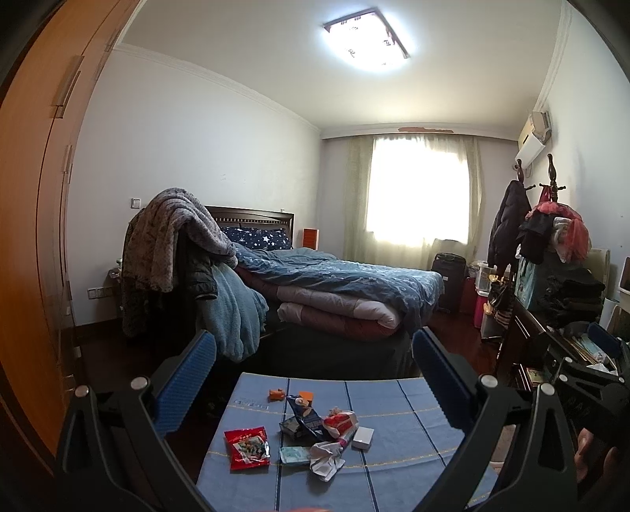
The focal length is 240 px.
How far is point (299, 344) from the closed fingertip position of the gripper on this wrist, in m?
1.007

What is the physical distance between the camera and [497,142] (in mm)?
2455

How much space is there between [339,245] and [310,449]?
11.774ft

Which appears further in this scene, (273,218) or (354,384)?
(273,218)

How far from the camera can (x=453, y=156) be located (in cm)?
283.3

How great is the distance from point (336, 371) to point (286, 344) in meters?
0.287

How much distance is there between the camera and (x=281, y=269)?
1.214 meters

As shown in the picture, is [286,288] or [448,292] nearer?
[286,288]

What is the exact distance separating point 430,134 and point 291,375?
3588 millimetres

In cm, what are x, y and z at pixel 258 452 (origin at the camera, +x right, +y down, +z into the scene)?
(-11.3, 37.6, 35.6)

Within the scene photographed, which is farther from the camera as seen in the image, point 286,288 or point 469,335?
point 469,335

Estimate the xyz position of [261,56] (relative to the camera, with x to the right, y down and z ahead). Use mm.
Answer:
(-539, -2018, 1704)

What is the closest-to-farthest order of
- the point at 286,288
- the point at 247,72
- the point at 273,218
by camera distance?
1. the point at 286,288
2. the point at 247,72
3. the point at 273,218

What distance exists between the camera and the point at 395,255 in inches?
134.50

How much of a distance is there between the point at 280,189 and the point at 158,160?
1.788 metres

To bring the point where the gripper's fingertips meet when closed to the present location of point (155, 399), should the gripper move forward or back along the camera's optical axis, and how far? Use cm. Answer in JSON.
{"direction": "back", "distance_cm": 6.8}

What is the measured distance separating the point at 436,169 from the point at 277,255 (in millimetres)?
2526

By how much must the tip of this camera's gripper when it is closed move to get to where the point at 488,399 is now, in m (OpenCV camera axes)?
(0.058, 0.011, -0.075)

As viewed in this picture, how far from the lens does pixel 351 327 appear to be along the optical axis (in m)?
0.943

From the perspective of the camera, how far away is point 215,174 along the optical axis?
2344mm

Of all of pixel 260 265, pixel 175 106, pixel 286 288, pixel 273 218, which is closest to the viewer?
pixel 286 288

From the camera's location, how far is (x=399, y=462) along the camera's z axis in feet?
1.129

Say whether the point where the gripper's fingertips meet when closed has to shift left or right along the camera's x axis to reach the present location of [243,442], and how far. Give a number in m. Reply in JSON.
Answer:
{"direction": "left", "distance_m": 0.145}

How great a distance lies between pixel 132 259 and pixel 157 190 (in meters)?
1.477

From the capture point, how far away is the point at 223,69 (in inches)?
73.92

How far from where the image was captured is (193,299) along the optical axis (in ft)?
2.480

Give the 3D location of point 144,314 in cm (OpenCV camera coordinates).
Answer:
(-89.6, 27.5, 101.5)
